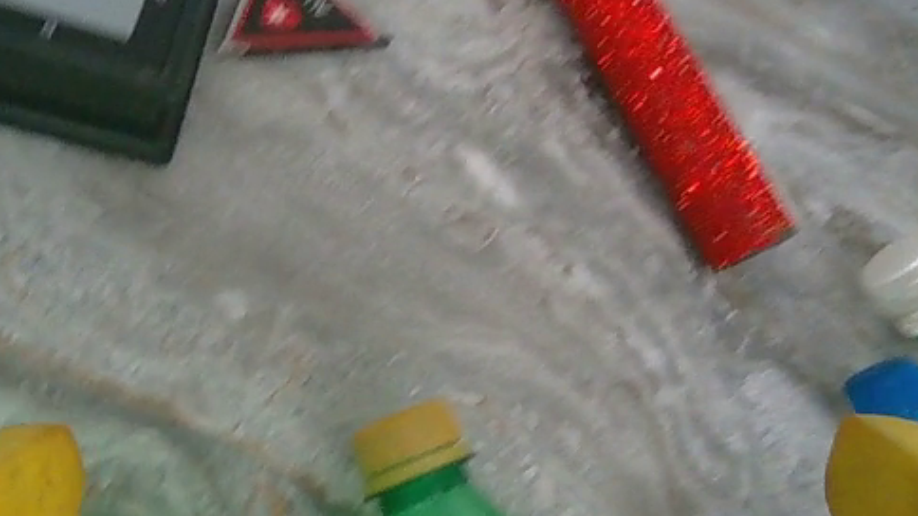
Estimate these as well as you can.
1. If one sentence says the red tube at (649,69) is not left of centre and another says the red tube at (649,69) is not right of centre, which sentence is wrong, the second or the first?
[a] the second
[b] the first
[a]
2. If someone who confuses left with right were asked to point at the object on the right here, which would they point at, the small red triangle at (298,16) or the red tube at (649,69)?
[a] the red tube
[b] the small red triangle
[b]
3. Hit the small red triangle at (298,16) sideways toward the nearest side edge of the frame. Which way is that, right or left?
[a] left
[b] right
[a]
